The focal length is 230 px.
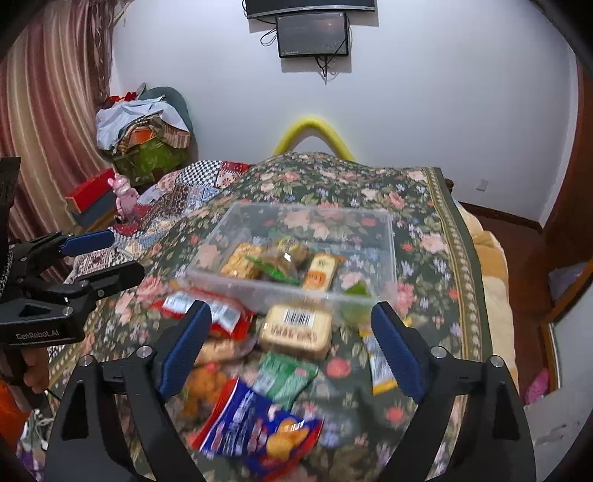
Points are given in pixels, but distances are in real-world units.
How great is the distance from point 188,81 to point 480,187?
2278 mm

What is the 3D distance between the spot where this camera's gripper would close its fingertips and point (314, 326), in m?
0.122

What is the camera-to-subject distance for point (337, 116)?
1238mm

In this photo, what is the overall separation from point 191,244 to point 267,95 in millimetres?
1257

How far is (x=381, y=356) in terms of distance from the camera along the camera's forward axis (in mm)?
224

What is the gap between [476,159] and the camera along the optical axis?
109.9cm

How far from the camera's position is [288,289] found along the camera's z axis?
24.4cm

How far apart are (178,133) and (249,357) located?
5.193 feet

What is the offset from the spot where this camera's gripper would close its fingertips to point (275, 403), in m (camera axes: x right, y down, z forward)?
(-0.015, 0.115, 0.055)

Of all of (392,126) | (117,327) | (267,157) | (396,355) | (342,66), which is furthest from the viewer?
(267,157)

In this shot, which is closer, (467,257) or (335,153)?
(467,257)

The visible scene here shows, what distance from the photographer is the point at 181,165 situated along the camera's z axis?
1.579 metres

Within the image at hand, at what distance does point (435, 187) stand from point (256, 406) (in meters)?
0.616

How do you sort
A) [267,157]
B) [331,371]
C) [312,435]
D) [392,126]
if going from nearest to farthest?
[312,435] → [331,371] → [392,126] → [267,157]

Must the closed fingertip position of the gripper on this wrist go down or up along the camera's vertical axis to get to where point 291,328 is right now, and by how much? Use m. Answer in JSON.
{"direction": "down", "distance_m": 0.053}

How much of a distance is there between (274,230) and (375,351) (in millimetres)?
260

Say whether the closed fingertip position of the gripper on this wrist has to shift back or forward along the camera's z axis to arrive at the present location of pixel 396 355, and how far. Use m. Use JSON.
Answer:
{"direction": "back", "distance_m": 0.051}

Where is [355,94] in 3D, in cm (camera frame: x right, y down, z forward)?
(39.3, -90.4, 110.7)

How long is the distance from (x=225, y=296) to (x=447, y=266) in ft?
1.133

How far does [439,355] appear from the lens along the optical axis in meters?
0.064

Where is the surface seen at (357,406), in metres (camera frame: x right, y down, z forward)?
(0.072, 0.170, 0.191)

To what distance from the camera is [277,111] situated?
4.250 ft

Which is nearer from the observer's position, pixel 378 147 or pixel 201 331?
pixel 201 331

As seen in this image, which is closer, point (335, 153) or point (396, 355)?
point (396, 355)

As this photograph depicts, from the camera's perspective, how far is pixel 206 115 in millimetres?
1398

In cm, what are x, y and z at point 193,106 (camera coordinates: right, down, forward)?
(-71.2, -103.4, 136.1)

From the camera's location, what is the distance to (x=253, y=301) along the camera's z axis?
0.280 metres
